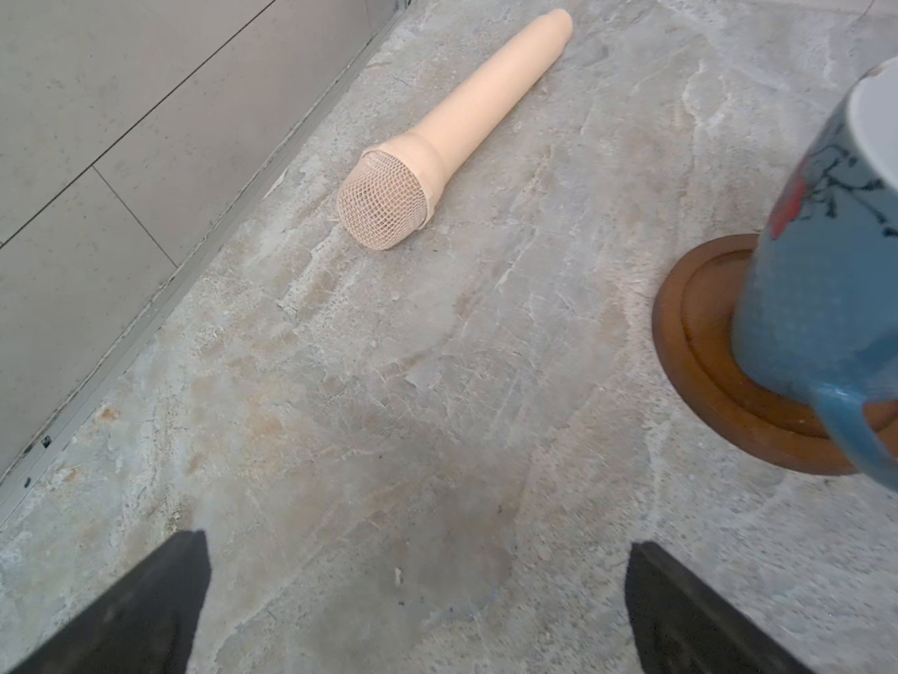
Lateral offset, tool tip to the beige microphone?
0.6 inches left.
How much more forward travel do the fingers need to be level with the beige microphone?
6.6 inches.
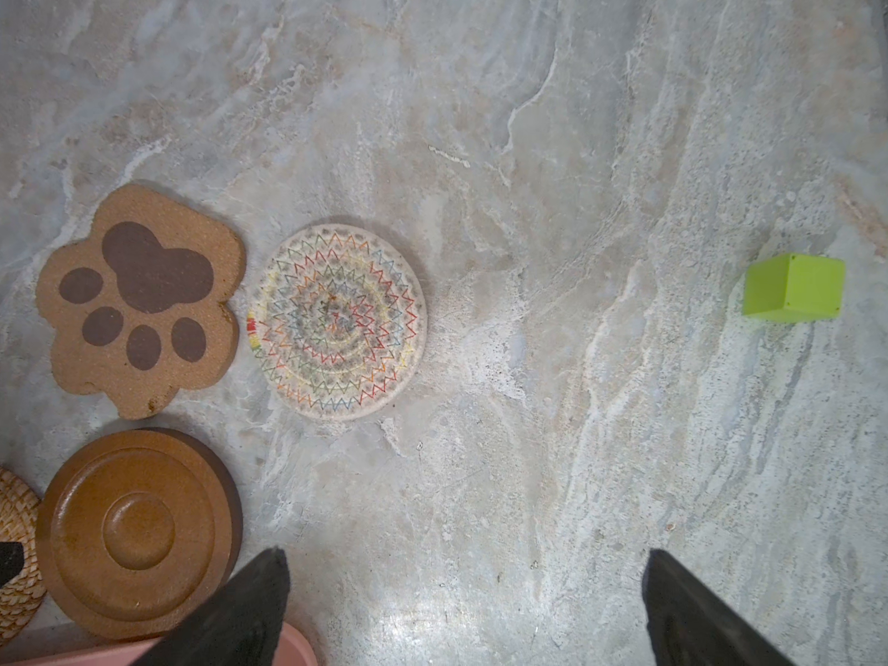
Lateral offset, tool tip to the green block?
7.1 inches right.
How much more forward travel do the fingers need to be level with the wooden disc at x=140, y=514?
3.7 inches.
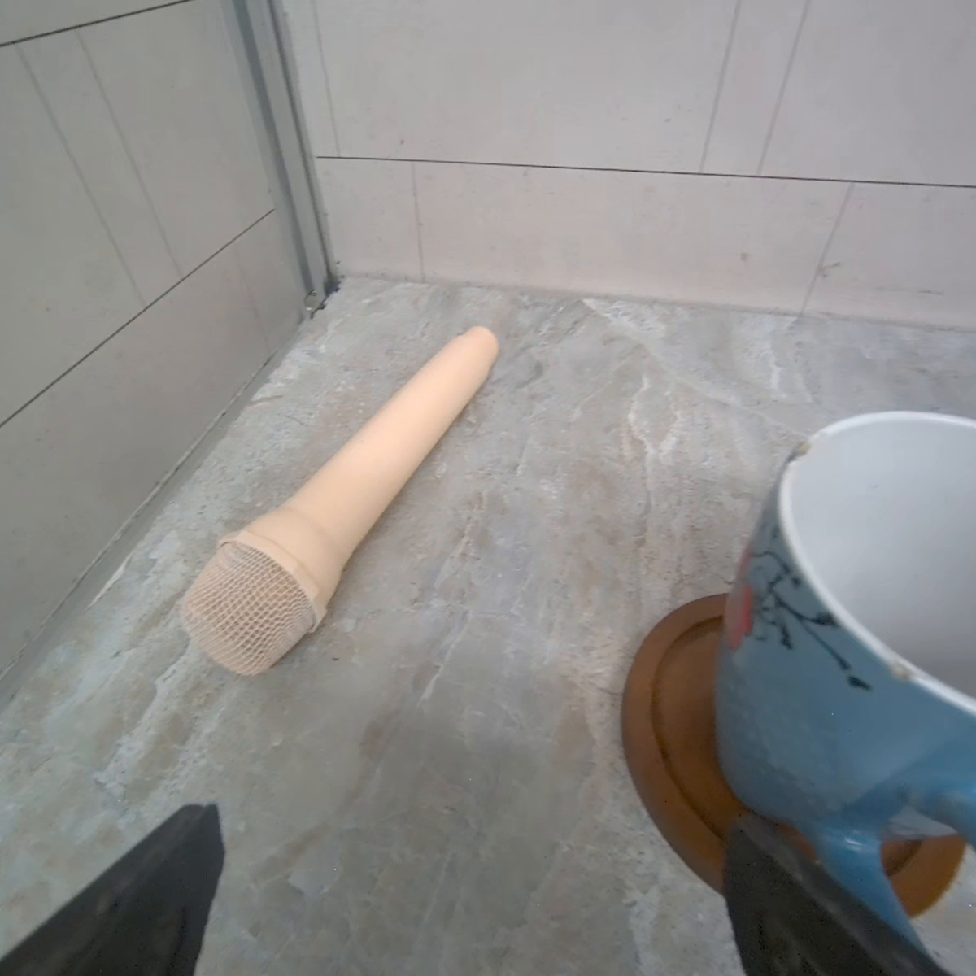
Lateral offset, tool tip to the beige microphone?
3.2 inches left.
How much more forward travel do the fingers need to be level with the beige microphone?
4.0 inches.
